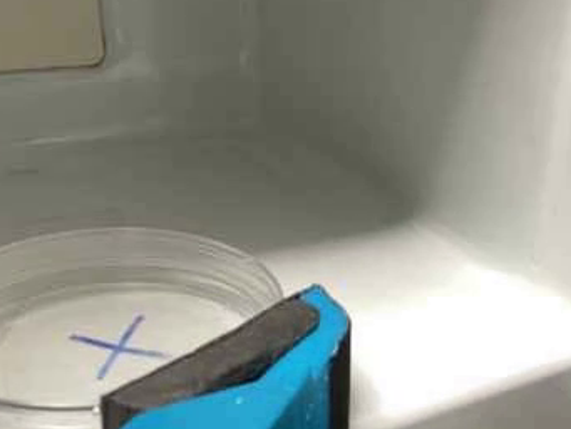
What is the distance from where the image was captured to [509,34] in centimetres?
23.8

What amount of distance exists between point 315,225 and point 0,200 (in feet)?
0.468

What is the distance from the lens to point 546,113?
228mm

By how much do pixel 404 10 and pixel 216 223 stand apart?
0.114 metres

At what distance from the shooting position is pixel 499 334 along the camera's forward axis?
0.751 ft

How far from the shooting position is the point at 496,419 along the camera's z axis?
0.211 m

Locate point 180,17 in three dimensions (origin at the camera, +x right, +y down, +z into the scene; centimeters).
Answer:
(-5.8, -10.7, 41.9)

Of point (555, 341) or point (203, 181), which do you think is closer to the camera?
point (555, 341)

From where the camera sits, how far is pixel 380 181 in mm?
331

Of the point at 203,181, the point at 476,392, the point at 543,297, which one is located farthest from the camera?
the point at 203,181

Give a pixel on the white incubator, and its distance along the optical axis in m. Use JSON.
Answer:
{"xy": [454, 93], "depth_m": 0.271}

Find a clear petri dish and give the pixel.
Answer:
(94,344)

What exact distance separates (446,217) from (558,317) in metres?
0.068

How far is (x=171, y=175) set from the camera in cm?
37.2

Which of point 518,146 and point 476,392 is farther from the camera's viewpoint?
point 518,146

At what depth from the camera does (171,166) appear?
38.2 cm

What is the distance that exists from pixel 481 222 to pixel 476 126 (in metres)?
0.034

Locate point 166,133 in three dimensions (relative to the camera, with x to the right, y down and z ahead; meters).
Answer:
(-0.068, -0.046, 0.434)

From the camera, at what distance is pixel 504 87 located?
0.244m
